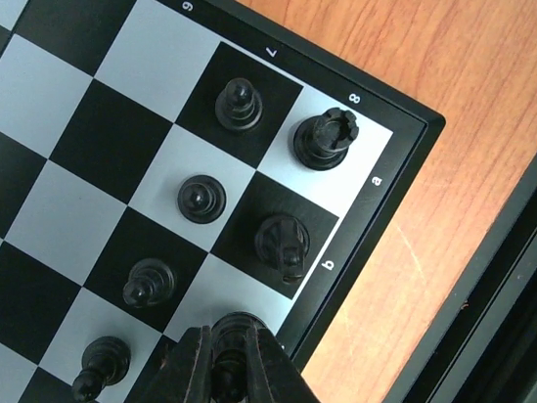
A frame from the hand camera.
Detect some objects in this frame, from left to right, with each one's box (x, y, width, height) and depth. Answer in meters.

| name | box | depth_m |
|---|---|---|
| black chess pawn | [71, 336, 60, 66] | 0.118 |
| black chess pawn | [122, 258, 54, 50] | 0.111 |
| black chess pawn | [177, 175, 49, 49] | 0.113 |
| black chess pawn | [215, 78, 48, 55] | 0.107 |
| black chess pawn | [254, 214, 56, 70] | 0.104 |
| black chess pawn | [293, 108, 66, 63] | 0.101 |

